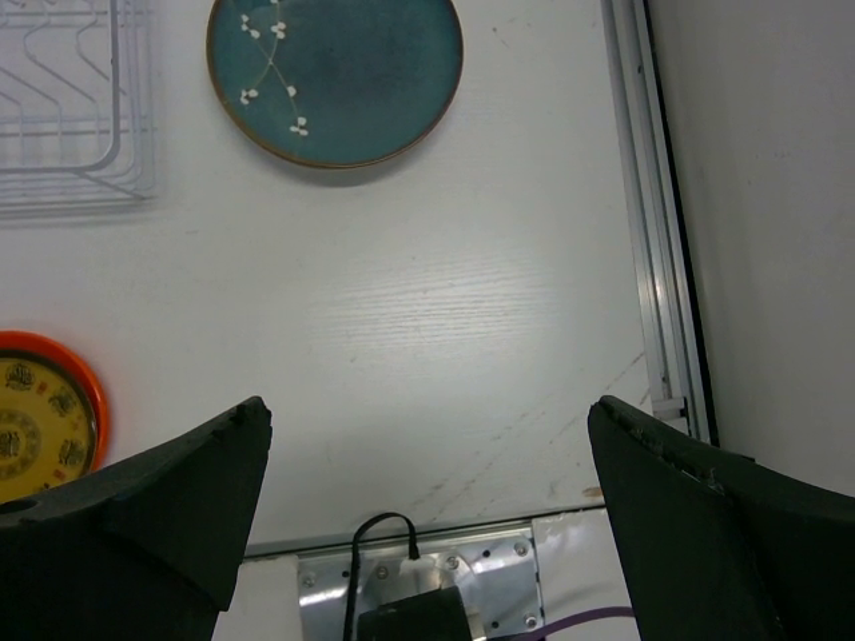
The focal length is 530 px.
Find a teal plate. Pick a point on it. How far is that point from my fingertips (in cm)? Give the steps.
Where the fingertips would meet: pixel (426, 406), depth ≈ 14.9 cm
Teal plate: pixel (334, 83), depth ≈ 45.3 cm
Ahead = object depth − fingertip depth = 45.3 − 14.9 = 30.4 cm
Right of the fingertips ≈ -8.4 cm
Down from the fingertips ≈ -23.2 cm
Total distance = √(ahead² + right² + down²) = √(30.4² + (-8.4)² + (-23.2)²) = 39.2 cm
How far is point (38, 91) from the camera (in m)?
0.448
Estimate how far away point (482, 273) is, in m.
0.472
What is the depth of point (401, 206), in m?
0.470
